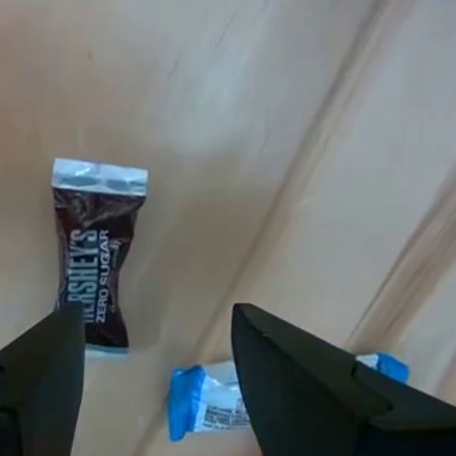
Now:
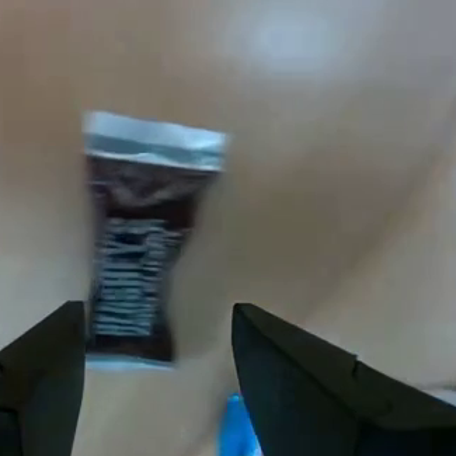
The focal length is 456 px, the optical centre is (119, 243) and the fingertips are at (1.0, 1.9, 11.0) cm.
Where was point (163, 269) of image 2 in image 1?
[111, 268]
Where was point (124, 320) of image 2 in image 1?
[86, 309]
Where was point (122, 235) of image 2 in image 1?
[81, 241]
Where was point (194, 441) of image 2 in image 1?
[151, 422]
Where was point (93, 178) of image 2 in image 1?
[59, 203]
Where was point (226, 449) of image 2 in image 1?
[174, 422]
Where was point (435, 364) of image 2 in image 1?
[326, 334]
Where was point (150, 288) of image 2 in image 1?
[103, 281]
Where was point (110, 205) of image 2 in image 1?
[71, 222]
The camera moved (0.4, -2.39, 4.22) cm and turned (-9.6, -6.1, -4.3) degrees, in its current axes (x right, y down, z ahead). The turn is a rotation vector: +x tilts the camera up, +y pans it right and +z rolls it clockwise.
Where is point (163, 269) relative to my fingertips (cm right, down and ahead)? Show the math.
Match in image 1: (111, 268)
Lens distortion: small
Corrected for the turn = (111, 268) rotated by (9.6, 6.1, 4.3) degrees = (161, 192)
Parallax in y = 192 − 269 = -77 px
Pixels from centre = 192 − 243 = -51 px
Depth = (focal length × move down − pixels from centre × move ahead) ÷ parallax = (456 × (-2.39) − (-51) × 4.22) ÷ (-77) = (-1089.84 − (-215.22)) ÷ (-77) = -874.62 ÷ (-77) = 11.4 cm
Right of the camera = (x − centre x) × depth ÷ focal length = (163 − 119) × 11.4 ÷ 456 = 1.1 cm
Down from the camera = (y − centre y) × depth ÷ focal length = (269 − 243) × 11.4 ÷ 456 = 0.7 cm
From the fingertips = (right, down, depth) − fingertips = (1.1, 0.7, 11.4) − (1.0, 1.9, 11.0) = (0.1, -1.2, 0.4) cm
Between the fingers? maybe
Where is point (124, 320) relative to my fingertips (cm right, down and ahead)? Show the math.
Match in image 1: (86, 309)
Lens distortion: small
Corrected for the turn = (86, 309) rotated by (9.6, 6.1, 4.3) degrees = (133, 231)
Parallax in y = 231 − 320 = -89 px
Pixels from centre = 231 − 243 = -12 px
Depth = (focal length × move down − pixels from centre × move ahead) ÷ parallax = (456 × (-2.39) − (-12) × 4.22) ÷ (-89) = (-1089.84 − (-50.64)) ÷ (-89) = -1039.2 ÷ (-89) = 11.7 cm
Right of the camera = (x − centre x) × depth ÷ focal length = (124 − 119) × 11.7 ÷ 456 = 0.1 cm
Down from the camera = (y − centre y) × depth ÷ focal length = (320 − 243) × 11.7 ÷ 456 = 2.0 cm
From the fingertips = (right, down, depth) − fingertips = (0.1, 2.0, 11.7) − (1.0, 1.9, 11.0) = (-0.9, 0.1, 0.7) cm
Between the fingers? maybe
